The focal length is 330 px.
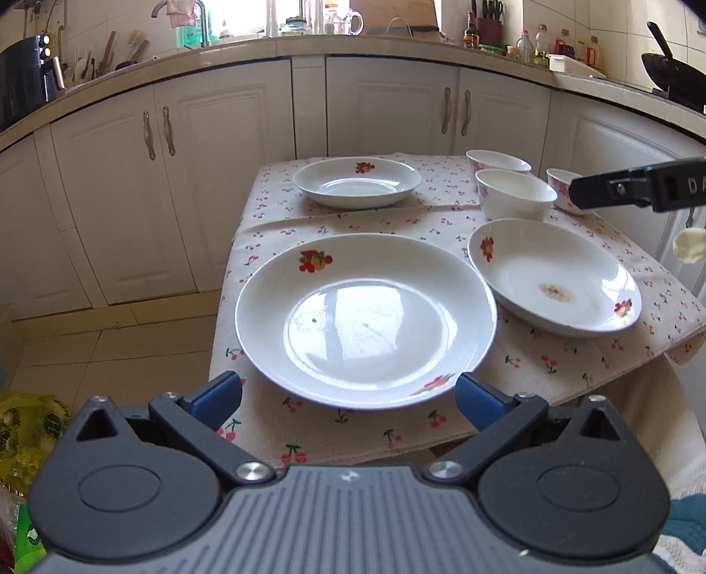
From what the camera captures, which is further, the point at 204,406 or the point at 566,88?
the point at 566,88

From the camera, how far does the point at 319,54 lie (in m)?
0.667

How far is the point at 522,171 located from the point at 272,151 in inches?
25.29

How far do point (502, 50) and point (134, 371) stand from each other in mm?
1801

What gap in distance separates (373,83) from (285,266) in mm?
728

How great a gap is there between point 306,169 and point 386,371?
0.369 meters

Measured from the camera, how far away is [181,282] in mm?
991

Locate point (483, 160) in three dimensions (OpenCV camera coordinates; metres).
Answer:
(0.233, -0.238, 0.506)

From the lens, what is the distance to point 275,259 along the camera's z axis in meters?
0.267

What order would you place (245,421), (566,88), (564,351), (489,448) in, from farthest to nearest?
(566,88) → (564,351) → (245,421) → (489,448)

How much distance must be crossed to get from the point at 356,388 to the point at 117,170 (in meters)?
0.943

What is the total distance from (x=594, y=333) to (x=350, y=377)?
7.04 inches

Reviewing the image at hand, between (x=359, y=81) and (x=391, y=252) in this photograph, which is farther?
(x=359, y=81)

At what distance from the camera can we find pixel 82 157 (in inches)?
25.67

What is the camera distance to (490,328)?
0.644 feet

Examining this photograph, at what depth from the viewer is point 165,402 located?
0.294ft

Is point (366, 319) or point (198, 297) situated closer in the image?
point (366, 319)

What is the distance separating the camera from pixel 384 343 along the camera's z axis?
0.228 meters

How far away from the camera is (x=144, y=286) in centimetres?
96.5

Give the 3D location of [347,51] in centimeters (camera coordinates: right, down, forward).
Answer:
(-0.7, -60.2, 64.5)

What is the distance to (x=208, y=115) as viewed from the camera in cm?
70.6

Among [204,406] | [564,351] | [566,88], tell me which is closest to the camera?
[204,406]

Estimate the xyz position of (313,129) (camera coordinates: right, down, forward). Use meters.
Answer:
(-0.097, -0.448, 0.798)
